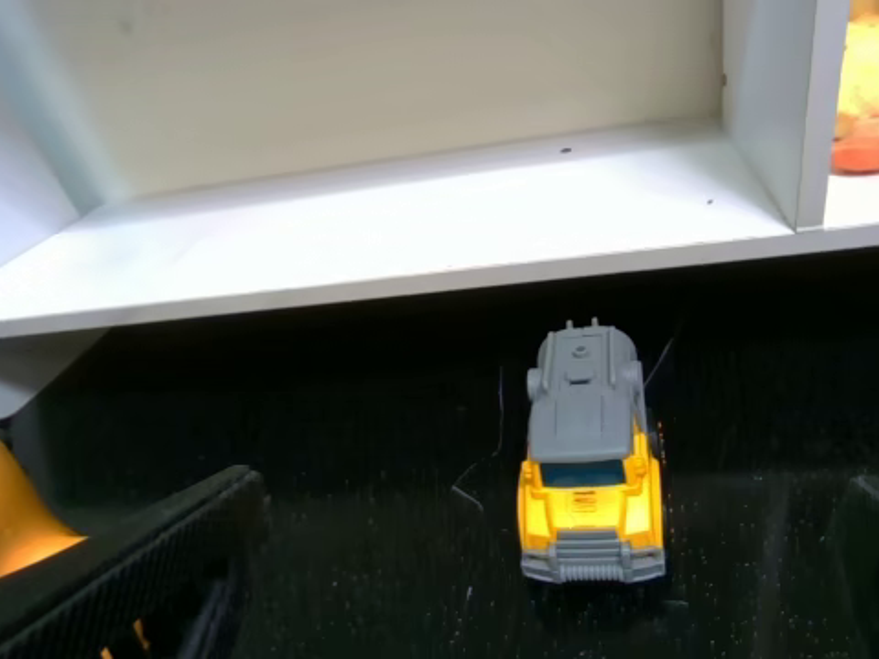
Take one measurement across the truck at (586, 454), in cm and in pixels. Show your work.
Actual size ~ 11.0 cm
Edges: (579, 329), (594, 581)
Apparent size = sqrt((594 - 579)**2 + (581 - 329)**2) = 252 px
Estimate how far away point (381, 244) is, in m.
0.345
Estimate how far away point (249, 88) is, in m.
0.450
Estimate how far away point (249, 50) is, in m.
0.434
